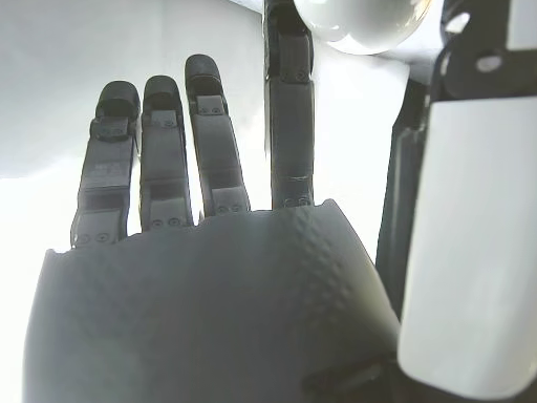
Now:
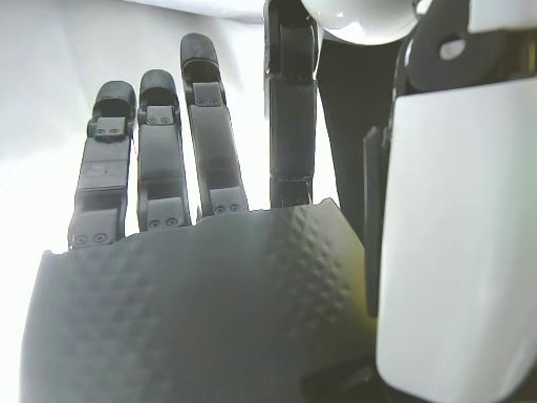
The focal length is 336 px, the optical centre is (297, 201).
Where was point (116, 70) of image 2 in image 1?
hidden
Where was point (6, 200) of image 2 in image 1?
[69, 202]
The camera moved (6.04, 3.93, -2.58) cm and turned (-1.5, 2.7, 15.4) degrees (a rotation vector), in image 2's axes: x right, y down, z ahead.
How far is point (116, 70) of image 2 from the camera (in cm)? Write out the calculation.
Match in image 1: hidden, so can't triangulate
Depth by eye ≈ 31.4 cm
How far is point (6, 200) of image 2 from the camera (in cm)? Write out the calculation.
Match in image 1: (69, 202)
Lens distortion: too large to triangulate
Depth by eye ≈ 24.8 cm
